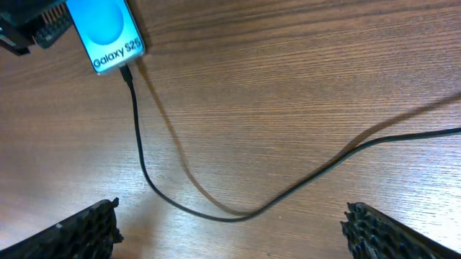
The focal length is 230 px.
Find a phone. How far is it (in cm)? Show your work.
Position in the image: (106, 28)
Opposite edges: (81, 38), (131, 16)
Size in pixels = √((131 − 81)² + (38 − 16)²) = 55 px
Physical size ≈ 6.2 cm
Distance from the camera = focal length × physical size ÷ size in pixels = 230 × 6.2 ÷ 55 = 25.9 cm
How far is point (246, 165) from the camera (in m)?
0.252
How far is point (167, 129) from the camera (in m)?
0.283
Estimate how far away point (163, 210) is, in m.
0.316
